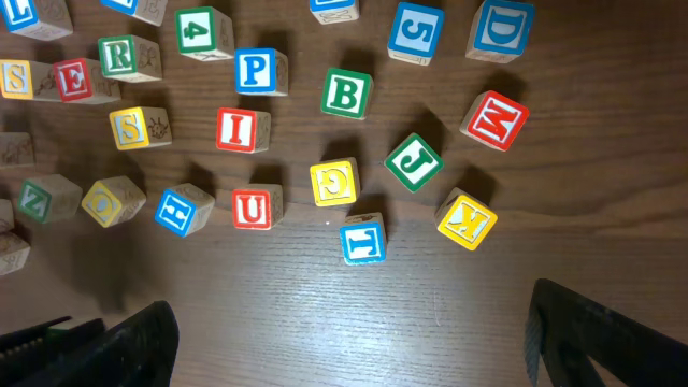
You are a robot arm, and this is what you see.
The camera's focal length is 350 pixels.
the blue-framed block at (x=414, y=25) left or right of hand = right
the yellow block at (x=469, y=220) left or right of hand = right
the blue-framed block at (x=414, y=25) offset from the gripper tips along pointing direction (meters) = 0.175
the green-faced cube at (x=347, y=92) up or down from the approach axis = up
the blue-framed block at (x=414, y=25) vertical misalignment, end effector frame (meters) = 0.076 up
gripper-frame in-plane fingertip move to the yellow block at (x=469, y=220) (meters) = 0.087 right, then 0.046 down
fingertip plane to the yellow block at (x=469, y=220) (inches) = 5.4
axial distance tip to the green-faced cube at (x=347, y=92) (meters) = 0.172
